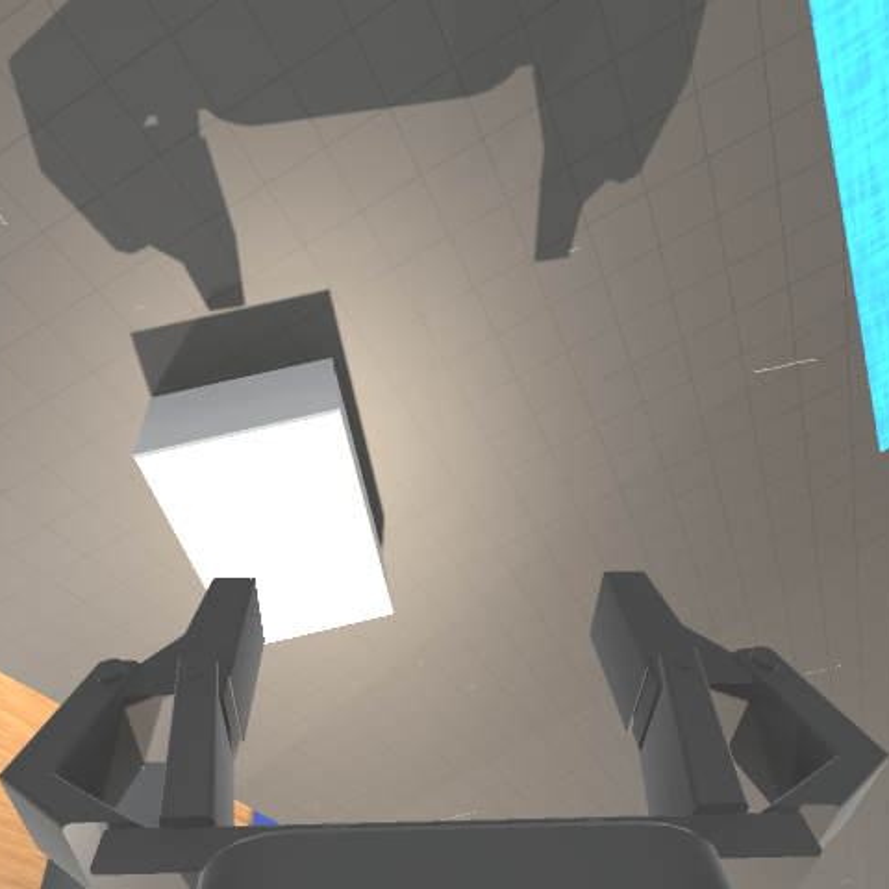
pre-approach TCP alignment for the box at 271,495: left 4.1 centimeters, up 0.2 centimeters
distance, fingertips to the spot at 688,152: 13.7 centimeters
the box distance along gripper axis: 4.1 centimeters
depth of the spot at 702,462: 23.4 centimeters
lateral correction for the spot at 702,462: right
